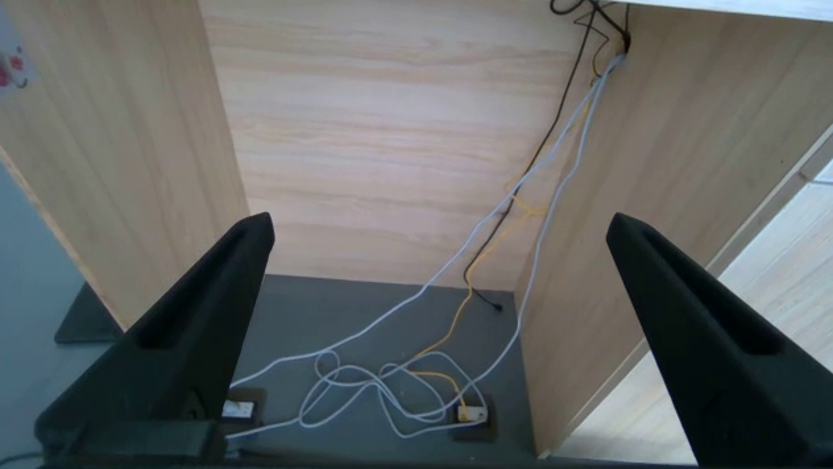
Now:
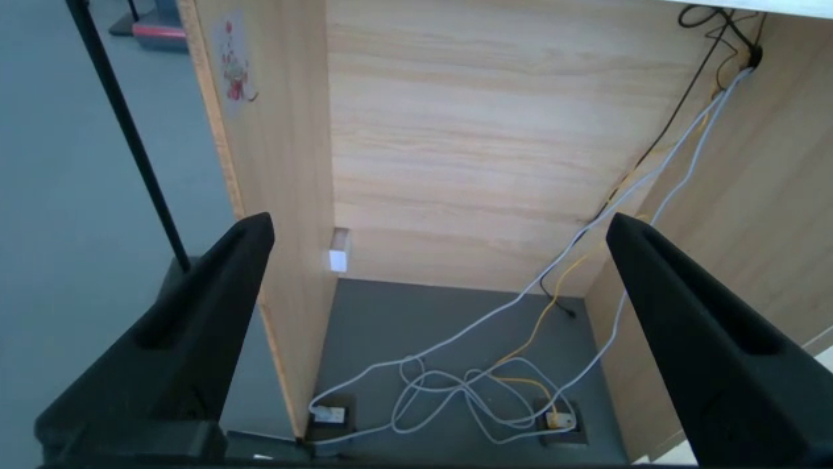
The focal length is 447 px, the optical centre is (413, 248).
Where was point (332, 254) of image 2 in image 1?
hidden
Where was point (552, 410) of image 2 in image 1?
[461, 403]
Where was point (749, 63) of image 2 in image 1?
[623, 50]
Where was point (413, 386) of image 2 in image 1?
[325, 380]
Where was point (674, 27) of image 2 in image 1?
[546, 13]
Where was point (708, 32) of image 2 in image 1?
[577, 18]
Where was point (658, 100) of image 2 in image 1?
[545, 89]
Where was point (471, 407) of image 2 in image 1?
[382, 401]
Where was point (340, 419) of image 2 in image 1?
[248, 414]
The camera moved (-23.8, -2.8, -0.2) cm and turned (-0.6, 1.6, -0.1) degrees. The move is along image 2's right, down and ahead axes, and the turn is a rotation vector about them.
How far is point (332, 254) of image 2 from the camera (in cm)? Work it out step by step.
In image 1: hidden, so can't triangulate
Depth by eye ≈ 105.1 cm
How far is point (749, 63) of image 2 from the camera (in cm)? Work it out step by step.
In image 1: (623, 50)
Lens distortion: small
Without the rotation = (623, 50) rotated by (0.6, -1.6, 0.1) degrees = (609, 47)
Parallax in x = 609 - 749 = -140 px
Pixels from centre = 609 - 413 = 196 px
Depth = (focal length × move right - pixels from centre × move ahead) / parallax = (447 × (-23.8) - 196 × (-0.2)) / (-140) = (-10638.6 - (-39.2)) / (-140) = -10599.4 / (-140) = 75.7 cm
